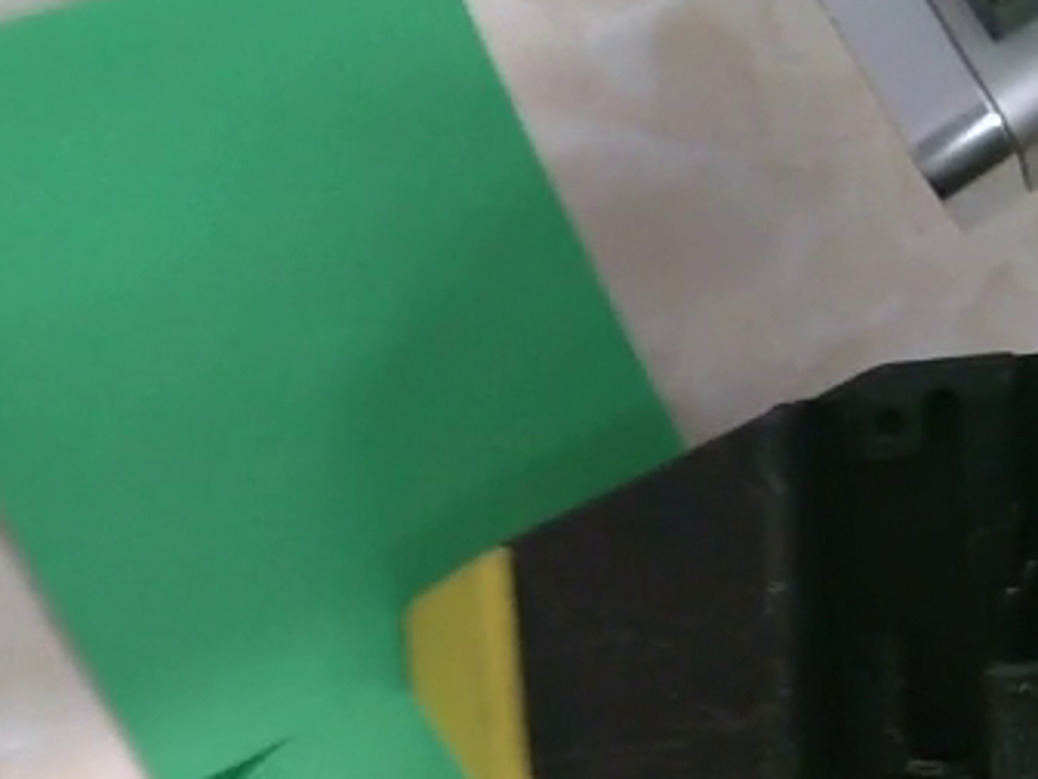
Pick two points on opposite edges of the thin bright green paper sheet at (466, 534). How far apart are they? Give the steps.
True size ~ 9.4 cm
Edge pixels: (115, 710), (671, 432)
Size in the image = sqrt((671 - 115)**2 + (710 - 432)**2) = 622 px
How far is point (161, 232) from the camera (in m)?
0.165
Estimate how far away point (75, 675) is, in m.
0.160
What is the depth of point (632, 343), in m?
0.191
